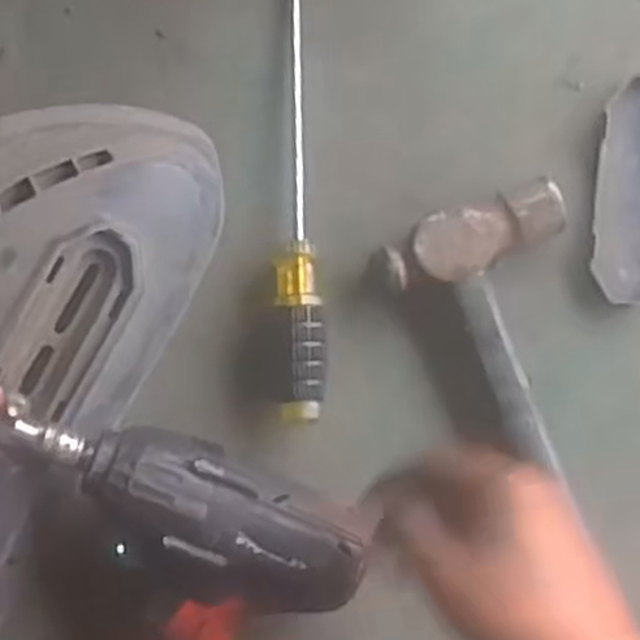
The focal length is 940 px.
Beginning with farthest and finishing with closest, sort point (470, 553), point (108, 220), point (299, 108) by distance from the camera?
point (299, 108)
point (108, 220)
point (470, 553)

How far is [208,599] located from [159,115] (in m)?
0.282

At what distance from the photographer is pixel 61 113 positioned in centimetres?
54.5

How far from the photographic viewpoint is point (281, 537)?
19.25 inches

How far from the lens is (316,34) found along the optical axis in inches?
22.79

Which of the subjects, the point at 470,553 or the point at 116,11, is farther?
the point at 116,11

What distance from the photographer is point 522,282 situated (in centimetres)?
57.1

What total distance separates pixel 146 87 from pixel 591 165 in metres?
0.271

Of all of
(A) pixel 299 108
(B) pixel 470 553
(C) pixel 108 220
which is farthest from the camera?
(A) pixel 299 108

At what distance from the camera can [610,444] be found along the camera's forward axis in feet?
1.831

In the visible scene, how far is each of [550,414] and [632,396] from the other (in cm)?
4.6

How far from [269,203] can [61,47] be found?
163 mm

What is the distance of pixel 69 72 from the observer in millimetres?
580

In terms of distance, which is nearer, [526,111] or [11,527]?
[11,527]

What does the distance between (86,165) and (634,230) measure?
1.039 ft

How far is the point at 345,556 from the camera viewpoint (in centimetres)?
49.7

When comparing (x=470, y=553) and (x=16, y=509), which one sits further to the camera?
(x=16, y=509)

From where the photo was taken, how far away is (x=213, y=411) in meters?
0.575

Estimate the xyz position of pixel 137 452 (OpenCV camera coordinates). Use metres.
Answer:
(-0.097, 0.070, 0.486)

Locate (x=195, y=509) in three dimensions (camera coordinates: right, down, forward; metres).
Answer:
(-0.065, 0.098, 0.477)

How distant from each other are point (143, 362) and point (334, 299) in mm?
119

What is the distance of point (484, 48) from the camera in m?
0.581

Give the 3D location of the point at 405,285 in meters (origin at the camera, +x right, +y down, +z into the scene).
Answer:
(0.048, -0.019, 0.551)
